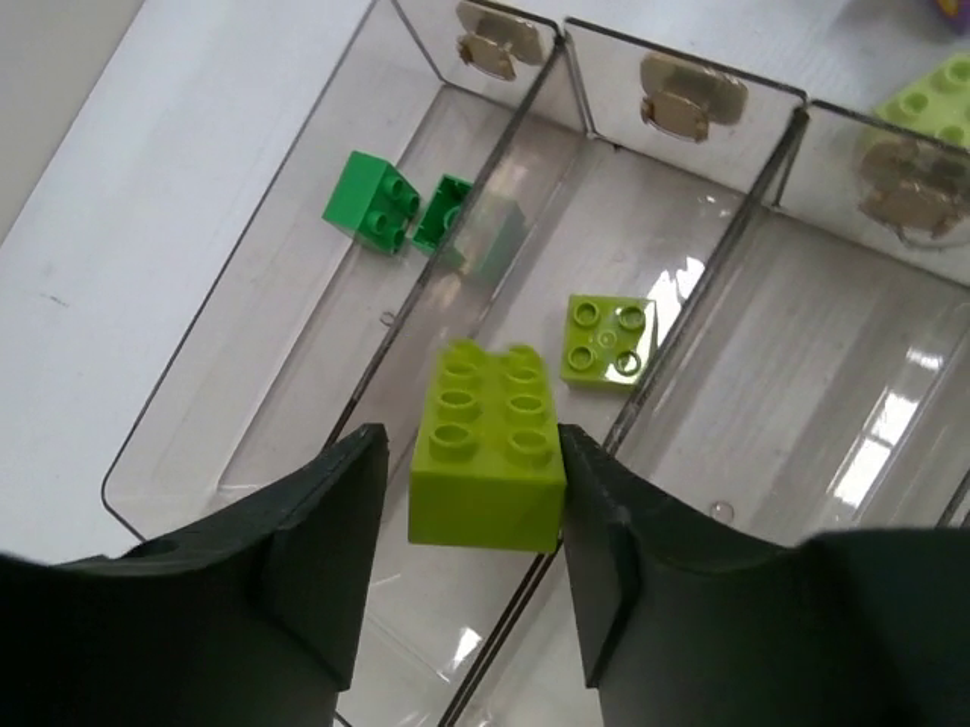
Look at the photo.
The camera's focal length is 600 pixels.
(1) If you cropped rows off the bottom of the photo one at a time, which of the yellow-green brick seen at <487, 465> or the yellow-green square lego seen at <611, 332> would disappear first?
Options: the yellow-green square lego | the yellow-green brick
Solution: the yellow-green brick
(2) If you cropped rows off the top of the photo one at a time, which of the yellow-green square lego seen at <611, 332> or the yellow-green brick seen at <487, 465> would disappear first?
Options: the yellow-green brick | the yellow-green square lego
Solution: the yellow-green square lego
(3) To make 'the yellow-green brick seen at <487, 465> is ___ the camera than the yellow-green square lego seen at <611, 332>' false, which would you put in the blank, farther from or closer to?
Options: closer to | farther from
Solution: farther from
